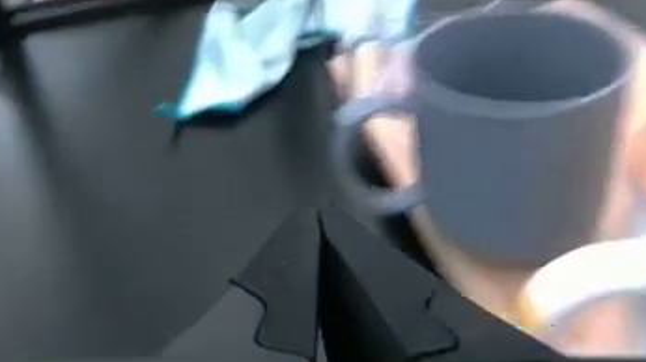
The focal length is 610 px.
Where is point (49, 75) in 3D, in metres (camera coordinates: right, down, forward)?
(-0.286, -0.110, 0.599)

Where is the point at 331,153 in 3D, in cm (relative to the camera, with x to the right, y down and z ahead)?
(0.5, -2.0, 43.7)

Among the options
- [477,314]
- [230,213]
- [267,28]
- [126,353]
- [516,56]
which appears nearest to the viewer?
[477,314]

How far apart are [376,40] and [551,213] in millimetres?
326

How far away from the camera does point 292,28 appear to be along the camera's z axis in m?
0.554

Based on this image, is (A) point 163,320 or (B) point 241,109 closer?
(A) point 163,320

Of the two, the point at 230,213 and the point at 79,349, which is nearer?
the point at 79,349

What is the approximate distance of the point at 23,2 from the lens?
0.728 meters

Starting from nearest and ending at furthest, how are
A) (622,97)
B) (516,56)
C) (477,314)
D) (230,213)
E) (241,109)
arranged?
(477,314) < (622,97) < (516,56) < (230,213) < (241,109)

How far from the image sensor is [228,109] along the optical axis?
495mm

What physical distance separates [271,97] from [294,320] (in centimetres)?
44.7

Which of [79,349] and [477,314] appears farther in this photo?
[79,349]

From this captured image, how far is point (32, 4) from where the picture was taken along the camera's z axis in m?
0.722

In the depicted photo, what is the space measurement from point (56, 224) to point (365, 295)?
1.277 ft

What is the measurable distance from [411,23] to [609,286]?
436 millimetres

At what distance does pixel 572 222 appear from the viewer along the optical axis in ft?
0.860

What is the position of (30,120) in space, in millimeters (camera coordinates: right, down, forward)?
(-271, -56, 534)

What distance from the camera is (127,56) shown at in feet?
1.994

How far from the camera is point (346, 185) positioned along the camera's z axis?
0.409m

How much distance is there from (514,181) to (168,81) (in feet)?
1.283

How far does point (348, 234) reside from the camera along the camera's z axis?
94 mm

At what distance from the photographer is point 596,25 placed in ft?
0.839

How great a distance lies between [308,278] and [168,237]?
1.080ft
